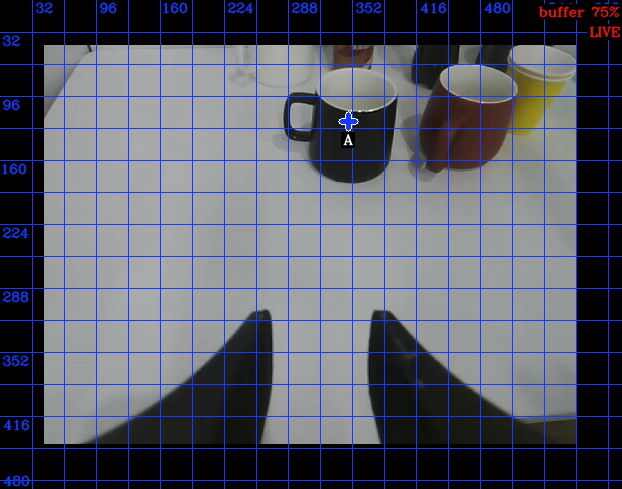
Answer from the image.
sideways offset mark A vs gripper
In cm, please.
3.1 centimeters to the right.
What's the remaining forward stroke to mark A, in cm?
Roughly 29.7 centimeters.
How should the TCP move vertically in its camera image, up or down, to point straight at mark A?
Up.
